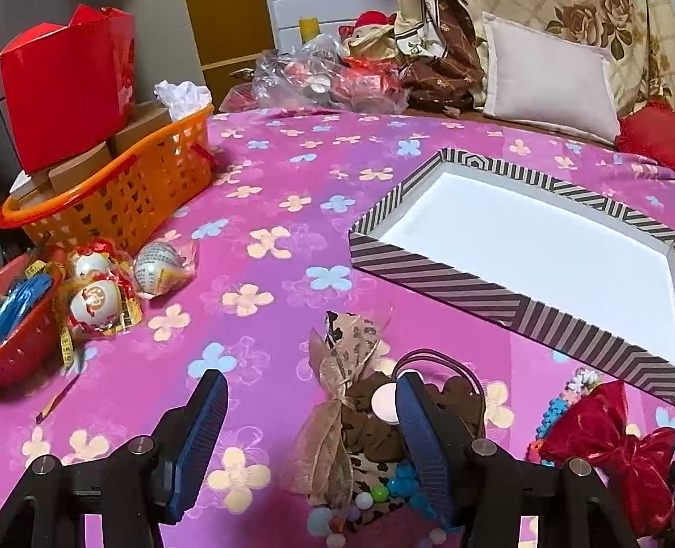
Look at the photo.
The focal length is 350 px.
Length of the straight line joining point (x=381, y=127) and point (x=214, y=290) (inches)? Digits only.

18.6

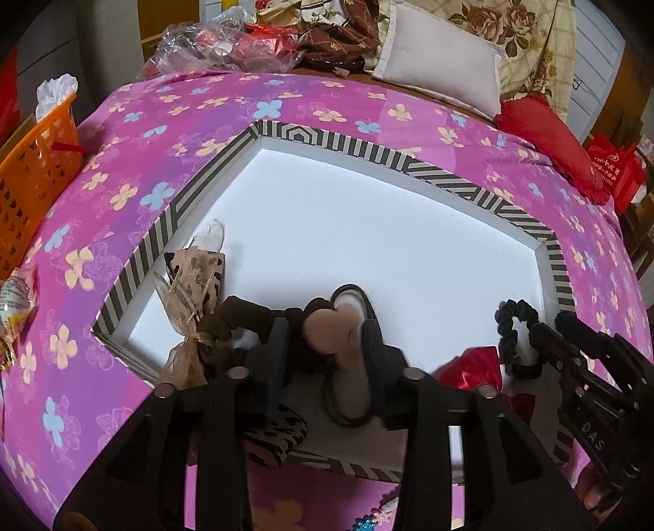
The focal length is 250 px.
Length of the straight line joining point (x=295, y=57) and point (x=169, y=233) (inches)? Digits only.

25.0

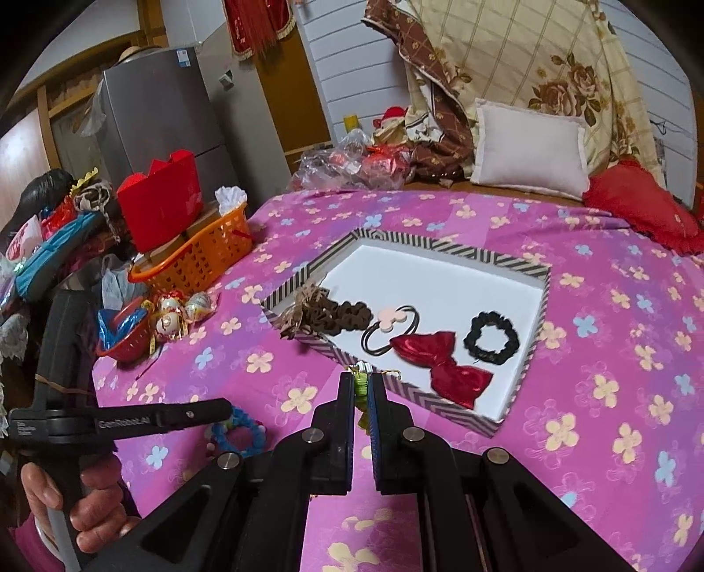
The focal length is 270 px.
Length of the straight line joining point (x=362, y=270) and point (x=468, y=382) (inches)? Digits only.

10.1

